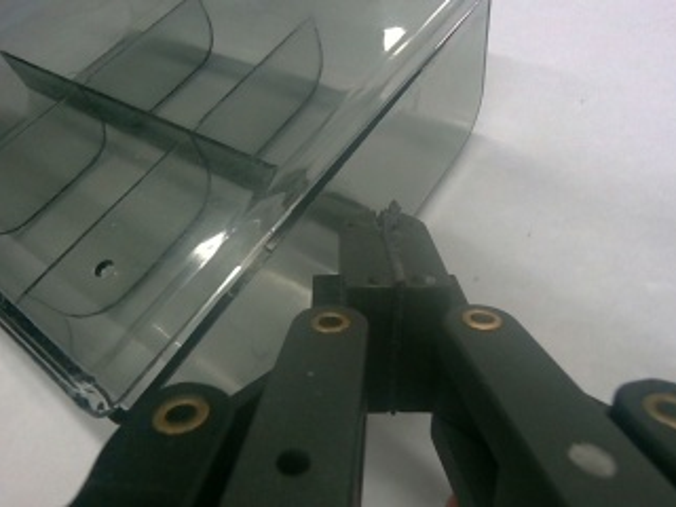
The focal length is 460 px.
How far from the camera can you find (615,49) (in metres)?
0.154

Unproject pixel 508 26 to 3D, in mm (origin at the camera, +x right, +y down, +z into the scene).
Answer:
(64, -86, 172)

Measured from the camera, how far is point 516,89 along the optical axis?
0.501ft

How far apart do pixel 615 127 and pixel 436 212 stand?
0.061 metres

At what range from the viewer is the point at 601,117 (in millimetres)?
139

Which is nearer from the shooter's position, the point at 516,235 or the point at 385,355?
the point at 385,355

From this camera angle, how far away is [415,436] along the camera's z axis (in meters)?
0.100

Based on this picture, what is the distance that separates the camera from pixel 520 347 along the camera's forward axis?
63 mm

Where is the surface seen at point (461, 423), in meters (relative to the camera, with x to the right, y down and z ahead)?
(0.018, 0.025, 0.068)

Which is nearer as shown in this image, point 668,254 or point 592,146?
point 668,254

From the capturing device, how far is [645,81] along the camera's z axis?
0.143m

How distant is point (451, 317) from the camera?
7.0 centimetres

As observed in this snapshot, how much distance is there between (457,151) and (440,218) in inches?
0.99

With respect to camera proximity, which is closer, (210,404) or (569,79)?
(210,404)

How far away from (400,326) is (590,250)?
69 millimetres

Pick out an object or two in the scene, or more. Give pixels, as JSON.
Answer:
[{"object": "box", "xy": [159, 138]}]

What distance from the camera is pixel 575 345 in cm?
10.4
